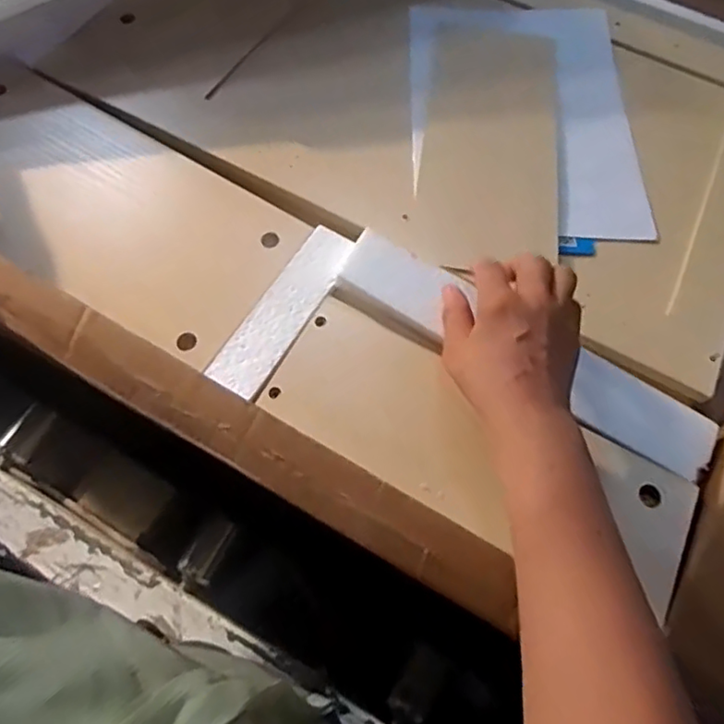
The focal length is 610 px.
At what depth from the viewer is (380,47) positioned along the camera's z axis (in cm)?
56.9

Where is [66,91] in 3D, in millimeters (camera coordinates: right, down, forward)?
(-272, -251, 540)

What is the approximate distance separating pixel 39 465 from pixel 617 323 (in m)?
0.526

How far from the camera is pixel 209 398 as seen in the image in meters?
0.409

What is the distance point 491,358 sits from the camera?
37.4 centimetres

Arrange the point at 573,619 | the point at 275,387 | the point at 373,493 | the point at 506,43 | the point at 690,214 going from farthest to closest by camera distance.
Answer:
the point at 506,43
the point at 690,214
the point at 275,387
the point at 373,493
the point at 573,619

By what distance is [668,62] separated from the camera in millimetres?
588

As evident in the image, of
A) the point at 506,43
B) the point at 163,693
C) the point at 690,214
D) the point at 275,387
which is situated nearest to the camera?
the point at 163,693

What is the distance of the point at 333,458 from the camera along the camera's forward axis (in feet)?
1.297

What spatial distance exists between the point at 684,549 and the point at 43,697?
0.369 meters

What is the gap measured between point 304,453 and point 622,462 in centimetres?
22.5

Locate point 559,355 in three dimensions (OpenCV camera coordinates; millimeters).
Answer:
(128, -7, 393)

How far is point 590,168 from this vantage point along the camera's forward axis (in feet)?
1.756

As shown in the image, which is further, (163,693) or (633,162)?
(633,162)

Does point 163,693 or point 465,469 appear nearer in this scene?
point 163,693

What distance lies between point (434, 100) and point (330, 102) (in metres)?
0.100

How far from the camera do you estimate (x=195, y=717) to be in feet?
0.875

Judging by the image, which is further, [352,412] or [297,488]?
[352,412]

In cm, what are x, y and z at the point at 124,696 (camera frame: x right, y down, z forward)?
(-9.4, 13.0, 27.0)

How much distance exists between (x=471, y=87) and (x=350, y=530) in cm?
42.0

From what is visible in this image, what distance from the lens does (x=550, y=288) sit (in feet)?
1.310

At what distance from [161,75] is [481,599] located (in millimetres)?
518

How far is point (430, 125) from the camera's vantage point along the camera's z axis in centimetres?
54.4
